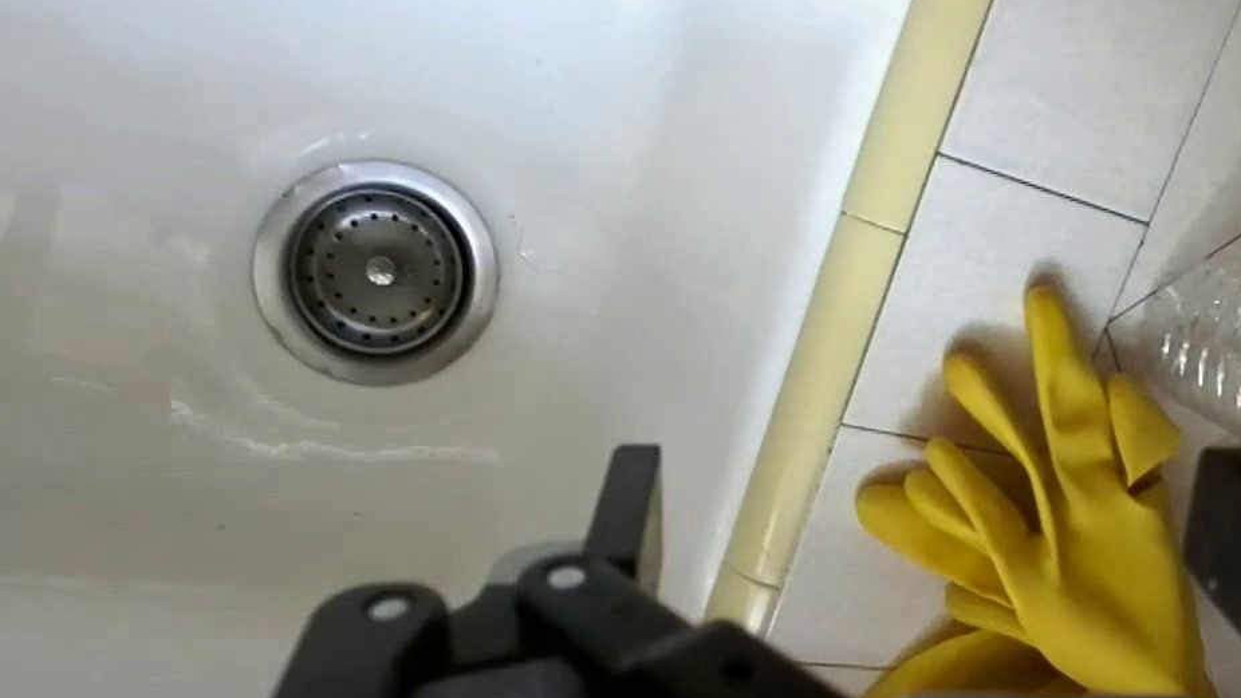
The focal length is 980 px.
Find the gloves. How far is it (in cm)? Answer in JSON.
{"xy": [1098, 560], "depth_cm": 38.2}
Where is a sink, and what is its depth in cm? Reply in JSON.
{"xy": [622, 211], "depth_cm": 49.2}
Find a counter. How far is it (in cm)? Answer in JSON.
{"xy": [1064, 36], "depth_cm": 36.1}
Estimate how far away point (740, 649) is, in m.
0.094
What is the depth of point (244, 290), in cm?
45.9
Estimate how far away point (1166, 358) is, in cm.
41.9
